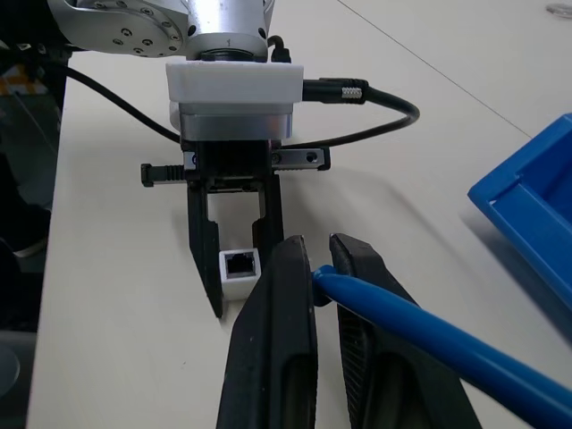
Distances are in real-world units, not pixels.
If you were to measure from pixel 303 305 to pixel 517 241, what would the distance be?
0.653 feet

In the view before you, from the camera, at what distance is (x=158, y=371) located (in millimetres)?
178

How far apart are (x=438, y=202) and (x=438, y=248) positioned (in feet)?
0.135

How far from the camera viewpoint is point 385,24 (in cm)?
46.5

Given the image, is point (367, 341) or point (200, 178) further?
point (200, 178)

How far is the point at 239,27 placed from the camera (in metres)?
0.174

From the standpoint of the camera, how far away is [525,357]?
0.200 meters

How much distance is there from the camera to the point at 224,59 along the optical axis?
6.57 inches

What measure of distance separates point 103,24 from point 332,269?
8.17 inches

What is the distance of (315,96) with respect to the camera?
157 millimetres

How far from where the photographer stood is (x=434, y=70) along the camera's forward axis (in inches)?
15.41

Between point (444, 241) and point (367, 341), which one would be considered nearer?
point (367, 341)

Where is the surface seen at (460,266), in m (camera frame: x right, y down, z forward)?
(0.123, 0.037, 0.241)

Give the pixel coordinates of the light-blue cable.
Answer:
[402, 318]

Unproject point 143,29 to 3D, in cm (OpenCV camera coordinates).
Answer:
(-8.2, -10.8, 20.6)

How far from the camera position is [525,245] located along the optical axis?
0.206 m

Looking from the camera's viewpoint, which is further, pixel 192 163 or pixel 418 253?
pixel 418 253

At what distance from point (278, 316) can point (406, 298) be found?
0.026 metres
